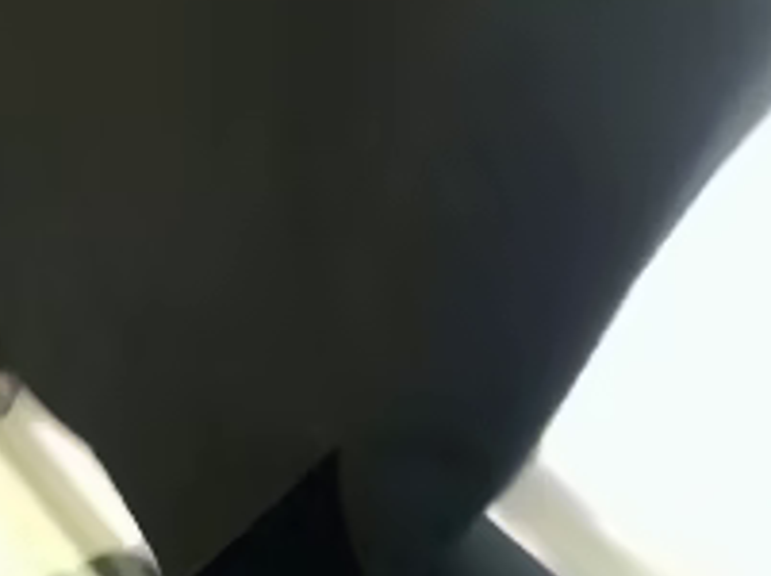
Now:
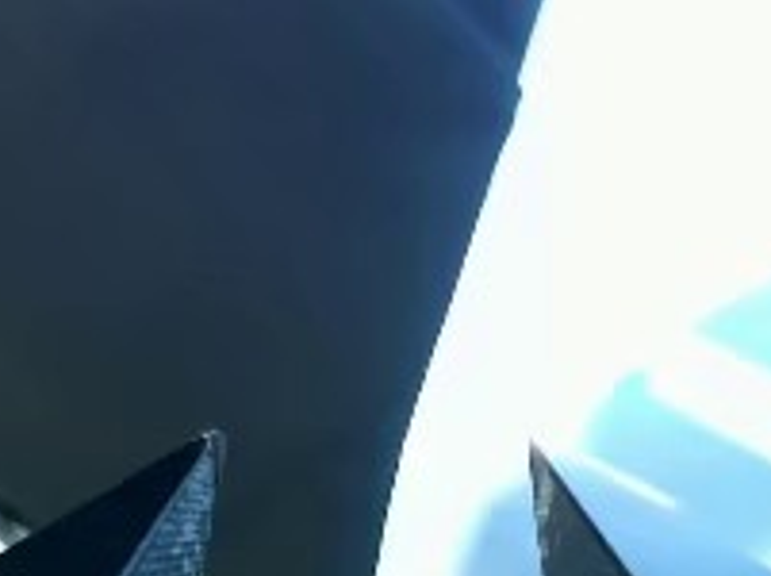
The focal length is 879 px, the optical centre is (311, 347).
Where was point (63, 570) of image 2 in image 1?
on the gripper
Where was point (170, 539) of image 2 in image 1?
on the gripper
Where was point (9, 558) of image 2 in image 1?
on the gripper
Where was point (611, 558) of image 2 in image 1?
on the gripper
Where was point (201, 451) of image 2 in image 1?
on the gripper
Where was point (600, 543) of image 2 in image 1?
on the gripper
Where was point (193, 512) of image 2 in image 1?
on the gripper
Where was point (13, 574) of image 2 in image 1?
on the gripper
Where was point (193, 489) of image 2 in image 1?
on the gripper
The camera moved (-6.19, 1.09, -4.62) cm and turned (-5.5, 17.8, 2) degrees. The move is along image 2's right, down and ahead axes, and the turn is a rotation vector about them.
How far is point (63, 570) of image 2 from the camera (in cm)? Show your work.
Match in image 1: it moves with the camera, so can't triangulate
Depth ~ 11.4 cm
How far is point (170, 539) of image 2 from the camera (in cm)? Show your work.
Match in image 1: it moves with the camera, so can't triangulate
Depth ~ 14.2 cm
